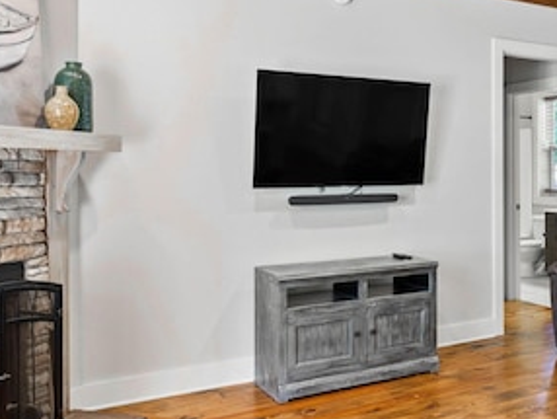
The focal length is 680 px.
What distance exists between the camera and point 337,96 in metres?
4.16

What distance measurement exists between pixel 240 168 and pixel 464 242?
1.74m

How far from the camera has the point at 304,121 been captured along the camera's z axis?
411cm

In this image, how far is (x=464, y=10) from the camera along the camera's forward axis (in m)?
4.68

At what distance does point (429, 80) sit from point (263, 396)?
7.62 feet

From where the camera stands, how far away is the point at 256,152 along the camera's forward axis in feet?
13.3

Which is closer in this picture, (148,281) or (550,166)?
(148,281)

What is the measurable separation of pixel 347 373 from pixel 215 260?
3.30 ft

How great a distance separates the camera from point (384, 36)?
4441 mm

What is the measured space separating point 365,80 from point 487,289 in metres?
1.85

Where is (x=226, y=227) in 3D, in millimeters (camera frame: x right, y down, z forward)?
(-281, 96, 4112)

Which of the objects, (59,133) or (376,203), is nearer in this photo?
(59,133)

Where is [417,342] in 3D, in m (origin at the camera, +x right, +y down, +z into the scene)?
(0.86, 0.81, 4.13)

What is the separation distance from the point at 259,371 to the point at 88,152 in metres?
1.56

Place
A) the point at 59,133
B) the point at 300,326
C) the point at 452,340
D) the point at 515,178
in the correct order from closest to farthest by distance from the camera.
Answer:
the point at 59,133 → the point at 300,326 → the point at 452,340 → the point at 515,178

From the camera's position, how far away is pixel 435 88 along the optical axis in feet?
15.1

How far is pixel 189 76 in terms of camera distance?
13.1 ft

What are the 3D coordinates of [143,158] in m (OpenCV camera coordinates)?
(-0.71, -0.29, 3.90)

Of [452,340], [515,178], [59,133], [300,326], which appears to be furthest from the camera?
[515,178]

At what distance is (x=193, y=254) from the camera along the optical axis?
13.2 ft

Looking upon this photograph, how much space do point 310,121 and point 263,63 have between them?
45 centimetres

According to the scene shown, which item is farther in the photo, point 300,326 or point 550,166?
point 550,166

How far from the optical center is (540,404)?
353cm
